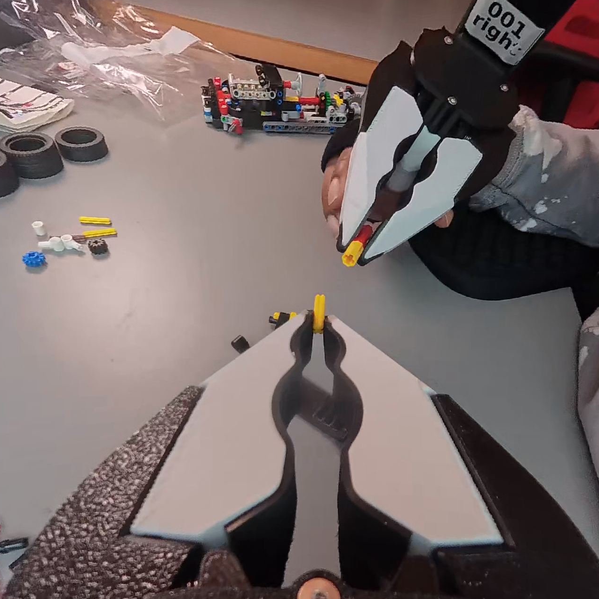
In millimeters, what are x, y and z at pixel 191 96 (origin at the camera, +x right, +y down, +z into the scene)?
(-129, -238, 514)

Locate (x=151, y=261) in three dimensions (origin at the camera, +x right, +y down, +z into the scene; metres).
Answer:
(-0.115, -0.026, 0.313)

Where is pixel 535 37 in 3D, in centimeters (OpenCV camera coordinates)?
(13.1, -14.0, 22.7)

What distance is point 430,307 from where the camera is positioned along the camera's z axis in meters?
0.30

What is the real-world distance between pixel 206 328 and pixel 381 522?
0.22 m

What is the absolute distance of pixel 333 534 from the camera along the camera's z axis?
17.8 centimetres

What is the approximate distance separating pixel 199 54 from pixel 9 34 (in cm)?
22.1

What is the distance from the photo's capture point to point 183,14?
2.136 ft

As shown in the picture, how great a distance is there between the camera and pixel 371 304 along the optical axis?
30.2 cm

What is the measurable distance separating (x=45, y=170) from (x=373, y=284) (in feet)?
1.02

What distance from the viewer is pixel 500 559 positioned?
53 millimetres

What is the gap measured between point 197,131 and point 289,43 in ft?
0.85

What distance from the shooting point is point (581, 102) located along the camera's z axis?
86.9 cm

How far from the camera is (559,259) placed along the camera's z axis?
33.4cm

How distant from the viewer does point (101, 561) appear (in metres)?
0.06

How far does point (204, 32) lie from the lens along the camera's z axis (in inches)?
25.34
